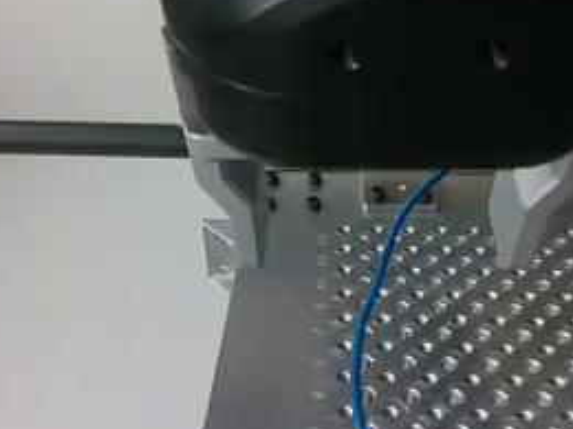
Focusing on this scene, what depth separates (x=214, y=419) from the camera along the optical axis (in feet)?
0.988

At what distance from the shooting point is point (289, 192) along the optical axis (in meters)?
0.451

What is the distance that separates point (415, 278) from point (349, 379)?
8.4cm

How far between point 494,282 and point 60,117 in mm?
1641

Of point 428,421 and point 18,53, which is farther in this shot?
point 18,53

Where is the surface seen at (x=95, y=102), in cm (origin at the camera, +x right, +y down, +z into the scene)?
(-49.4, -29.3, 179.0)

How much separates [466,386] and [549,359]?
4.7 centimetres

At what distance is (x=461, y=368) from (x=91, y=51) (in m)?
1.578

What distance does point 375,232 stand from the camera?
416 millimetres

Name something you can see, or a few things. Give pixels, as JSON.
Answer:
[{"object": "blue cable", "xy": [358, 344]}]

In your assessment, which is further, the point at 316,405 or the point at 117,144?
the point at 117,144

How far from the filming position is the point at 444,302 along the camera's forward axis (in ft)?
1.170

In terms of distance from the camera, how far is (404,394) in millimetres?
308

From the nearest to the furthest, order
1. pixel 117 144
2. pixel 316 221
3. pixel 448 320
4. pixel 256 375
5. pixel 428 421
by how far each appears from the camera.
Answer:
pixel 428 421, pixel 256 375, pixel 448 320, pixel 316 221, pixel 117 144

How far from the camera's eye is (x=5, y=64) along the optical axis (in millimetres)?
1746

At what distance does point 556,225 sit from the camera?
1.350 ft

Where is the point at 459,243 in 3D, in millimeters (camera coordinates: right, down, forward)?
(106, 18, 404)

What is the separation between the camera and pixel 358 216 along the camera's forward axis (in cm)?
42.6
